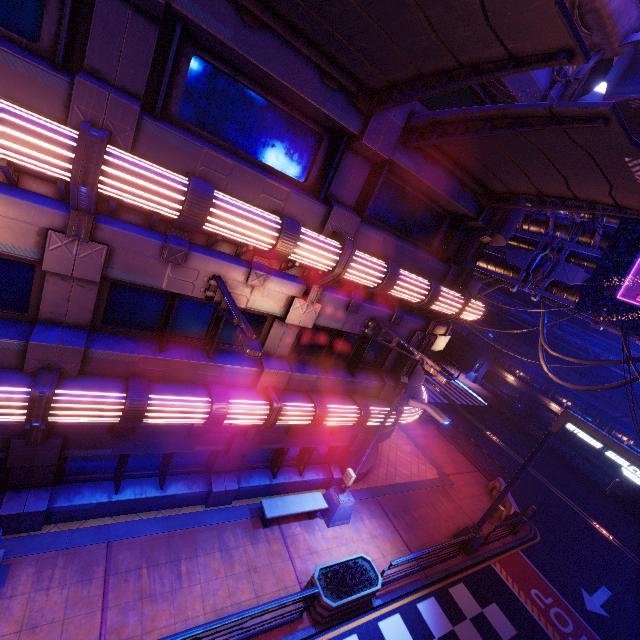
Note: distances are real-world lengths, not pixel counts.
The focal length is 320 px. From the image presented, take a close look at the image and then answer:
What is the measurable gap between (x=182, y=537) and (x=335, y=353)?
23.0ft

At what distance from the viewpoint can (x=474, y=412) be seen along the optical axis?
2966cm

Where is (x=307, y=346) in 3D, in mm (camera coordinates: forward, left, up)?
(10352, 404, -857)

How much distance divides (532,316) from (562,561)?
979 inches

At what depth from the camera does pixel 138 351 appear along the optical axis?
24.2 ft

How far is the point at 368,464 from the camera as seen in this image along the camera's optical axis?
14.8 metres

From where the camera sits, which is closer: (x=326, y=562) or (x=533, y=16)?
(x=533, y=16)

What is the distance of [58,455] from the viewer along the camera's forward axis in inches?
292

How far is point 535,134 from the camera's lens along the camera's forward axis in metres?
5.82

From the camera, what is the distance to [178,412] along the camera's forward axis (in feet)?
24.6

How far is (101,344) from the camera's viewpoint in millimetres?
7023

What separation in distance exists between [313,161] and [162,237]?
3.90m

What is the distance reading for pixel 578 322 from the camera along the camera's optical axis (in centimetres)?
4069

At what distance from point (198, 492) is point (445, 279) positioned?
1054cm

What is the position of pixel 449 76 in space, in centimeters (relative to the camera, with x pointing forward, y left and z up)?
(518, -210, 394)

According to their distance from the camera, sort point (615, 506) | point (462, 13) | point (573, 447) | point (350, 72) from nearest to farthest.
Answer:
1. point (462, 13)
2. point (350, 72)
3. point (615, 506)
4. point (573, 447)

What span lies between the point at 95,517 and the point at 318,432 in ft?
22.4

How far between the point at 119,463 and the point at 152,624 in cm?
384

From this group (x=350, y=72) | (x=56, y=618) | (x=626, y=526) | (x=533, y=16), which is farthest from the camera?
(x=626, y=526)

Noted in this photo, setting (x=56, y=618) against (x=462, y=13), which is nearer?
(x=462, y=13)

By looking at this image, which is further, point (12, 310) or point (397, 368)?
point (397, 368)

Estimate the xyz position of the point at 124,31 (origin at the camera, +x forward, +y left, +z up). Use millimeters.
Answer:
(5219, 3188, 4705)

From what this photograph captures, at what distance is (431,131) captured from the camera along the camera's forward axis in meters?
7.42
